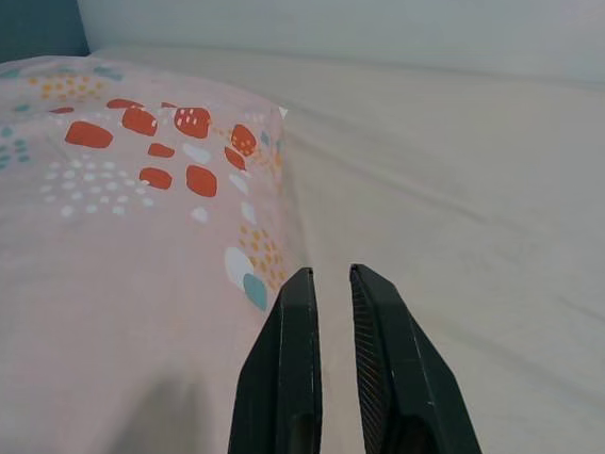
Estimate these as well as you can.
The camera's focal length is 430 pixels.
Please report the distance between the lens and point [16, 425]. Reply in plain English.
The distance between the lens and point [16, 425] is 15.3 centimeters.
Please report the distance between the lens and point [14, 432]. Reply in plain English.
The distance between the lens and point [14, 432] is 15.2 centimeters.
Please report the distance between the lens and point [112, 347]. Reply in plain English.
The distance between the lens and point [112, 347] is 18.7 centimeters.
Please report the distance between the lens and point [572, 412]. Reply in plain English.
The distance between the lens and point [572, 412] is 33.7 centimeters.
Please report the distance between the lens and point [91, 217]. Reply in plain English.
The distance between the lens and point [91, 217] is 23.3 centimeters.
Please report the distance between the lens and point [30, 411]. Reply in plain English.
The distance between the lens and point [30, 411] is 15.8 centimeters.
